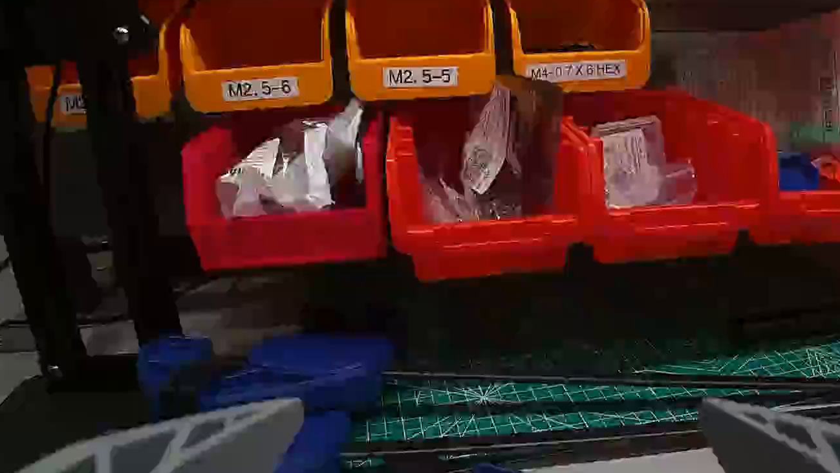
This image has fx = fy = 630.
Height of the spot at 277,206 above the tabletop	124 mm
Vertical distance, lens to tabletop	224 mm
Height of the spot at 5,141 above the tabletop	171 mm
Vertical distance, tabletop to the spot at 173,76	190 mm
